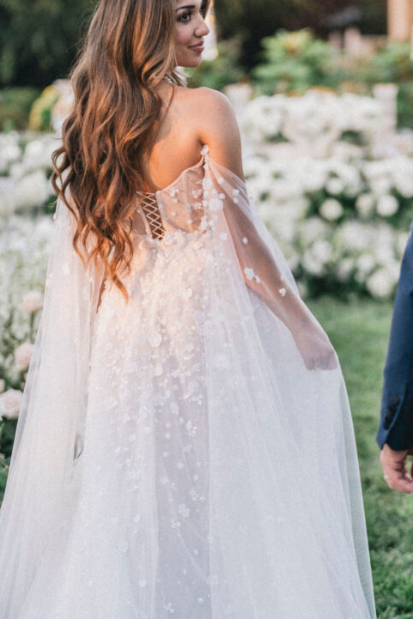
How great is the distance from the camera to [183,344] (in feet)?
10.7

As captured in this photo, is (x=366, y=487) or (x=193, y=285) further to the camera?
(x=366, y=487)

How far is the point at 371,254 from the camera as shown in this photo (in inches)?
377

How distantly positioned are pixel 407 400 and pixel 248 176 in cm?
721

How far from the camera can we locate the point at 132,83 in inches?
125

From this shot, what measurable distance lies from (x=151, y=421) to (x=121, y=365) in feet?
0.50

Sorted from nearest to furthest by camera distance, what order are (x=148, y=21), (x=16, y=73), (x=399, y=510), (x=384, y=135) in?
1. (x=148, y=21)
2. (x=399, y=510)
3. (x=384, y=135)
4. (x=16, y=73)

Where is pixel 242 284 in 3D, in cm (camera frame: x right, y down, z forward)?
(9, -6, 329)

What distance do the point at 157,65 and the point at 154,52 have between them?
0.03 metres

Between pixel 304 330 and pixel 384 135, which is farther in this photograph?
pixel 384 135

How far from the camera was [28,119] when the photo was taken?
24.0 metres

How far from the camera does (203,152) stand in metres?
3.21

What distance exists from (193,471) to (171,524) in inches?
5.2

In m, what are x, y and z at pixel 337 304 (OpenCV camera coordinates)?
(0.90, -0.04, 9.54)

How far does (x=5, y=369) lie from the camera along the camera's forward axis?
5.47 meters

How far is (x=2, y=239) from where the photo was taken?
7.05m

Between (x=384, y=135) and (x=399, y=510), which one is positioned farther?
(x=384, y=135)

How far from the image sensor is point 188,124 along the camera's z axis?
10.4 feet

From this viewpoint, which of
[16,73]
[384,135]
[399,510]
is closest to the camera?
[399,510]

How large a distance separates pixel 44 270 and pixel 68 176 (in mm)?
2782

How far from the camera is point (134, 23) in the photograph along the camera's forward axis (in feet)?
10.5

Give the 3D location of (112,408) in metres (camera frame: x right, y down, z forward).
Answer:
(-0.22, 0.23, 3.25)

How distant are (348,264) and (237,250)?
20.8 feet
